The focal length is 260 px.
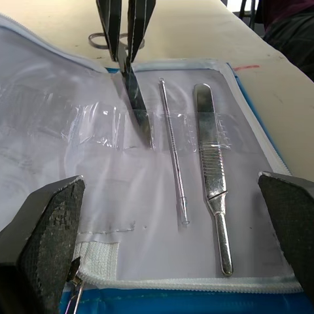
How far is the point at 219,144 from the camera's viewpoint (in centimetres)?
12.0

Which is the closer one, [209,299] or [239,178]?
[209,299]

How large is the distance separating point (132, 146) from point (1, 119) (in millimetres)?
65

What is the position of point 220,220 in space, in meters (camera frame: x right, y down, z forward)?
(0.022, 0.022, 0.092)

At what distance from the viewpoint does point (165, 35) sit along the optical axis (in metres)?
0.246

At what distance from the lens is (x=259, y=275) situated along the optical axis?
0.078 meters

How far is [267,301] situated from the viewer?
0.075 m

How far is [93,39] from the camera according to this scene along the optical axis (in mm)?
241

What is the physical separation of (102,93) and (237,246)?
108 mm

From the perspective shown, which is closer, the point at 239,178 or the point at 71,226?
the point at 71,226

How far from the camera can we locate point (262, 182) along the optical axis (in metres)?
0.098

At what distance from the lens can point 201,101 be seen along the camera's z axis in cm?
14.5

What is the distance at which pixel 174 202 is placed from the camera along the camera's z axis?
0.319ft

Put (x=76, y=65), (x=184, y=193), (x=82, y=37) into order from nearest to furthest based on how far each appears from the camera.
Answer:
(x=184, y=193) → (x=76, y=65) → (x=82, y=37)

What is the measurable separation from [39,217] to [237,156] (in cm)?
8.4

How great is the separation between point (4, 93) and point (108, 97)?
54 mm

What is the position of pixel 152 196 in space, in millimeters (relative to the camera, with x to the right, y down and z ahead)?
(-2, 15, 99)

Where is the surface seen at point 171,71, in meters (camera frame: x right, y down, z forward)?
(0.009, -0.057, 0.171)

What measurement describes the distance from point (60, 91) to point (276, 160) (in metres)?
0.116

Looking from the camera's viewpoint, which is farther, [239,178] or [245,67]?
[245,67]

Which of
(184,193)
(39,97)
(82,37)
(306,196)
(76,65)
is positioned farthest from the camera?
(82,37)

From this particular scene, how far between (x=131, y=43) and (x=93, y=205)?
0.111 meters

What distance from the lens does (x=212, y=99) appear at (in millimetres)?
147
